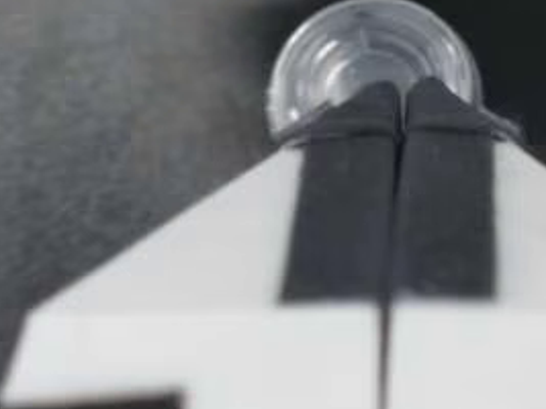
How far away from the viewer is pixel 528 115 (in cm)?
30.9

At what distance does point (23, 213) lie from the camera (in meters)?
0.332

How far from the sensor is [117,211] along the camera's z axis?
32.7 cm

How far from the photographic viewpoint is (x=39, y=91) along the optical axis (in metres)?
0.342

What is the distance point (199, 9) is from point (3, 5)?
5.5 centimetres

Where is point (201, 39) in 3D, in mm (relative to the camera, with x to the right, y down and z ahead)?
(-18, -42, 335)

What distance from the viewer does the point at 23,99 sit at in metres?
0.342

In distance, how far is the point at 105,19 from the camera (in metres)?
0.343

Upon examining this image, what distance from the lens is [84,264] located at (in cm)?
32.4

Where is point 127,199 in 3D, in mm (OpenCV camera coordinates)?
(-36, -1, 327)

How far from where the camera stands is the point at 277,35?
33.0 centimetres

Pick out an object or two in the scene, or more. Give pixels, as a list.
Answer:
- cup [373, 62]
